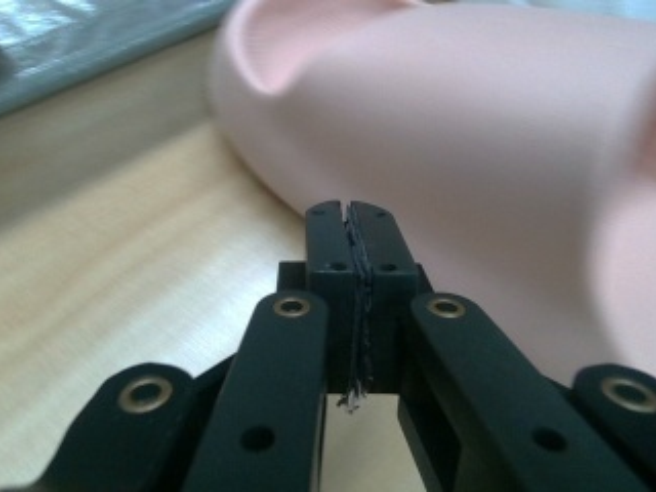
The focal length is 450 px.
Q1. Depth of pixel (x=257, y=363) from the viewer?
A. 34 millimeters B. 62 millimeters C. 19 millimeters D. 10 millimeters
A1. B

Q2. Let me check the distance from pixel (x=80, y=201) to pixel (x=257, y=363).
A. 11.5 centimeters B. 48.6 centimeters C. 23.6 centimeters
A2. A

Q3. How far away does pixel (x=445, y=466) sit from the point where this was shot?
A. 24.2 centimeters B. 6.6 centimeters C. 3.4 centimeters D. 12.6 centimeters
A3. B

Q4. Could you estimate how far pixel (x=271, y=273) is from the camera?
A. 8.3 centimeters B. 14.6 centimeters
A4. B

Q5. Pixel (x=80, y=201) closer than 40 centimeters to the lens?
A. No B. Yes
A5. B

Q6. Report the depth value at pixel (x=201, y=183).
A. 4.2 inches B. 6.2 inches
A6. B

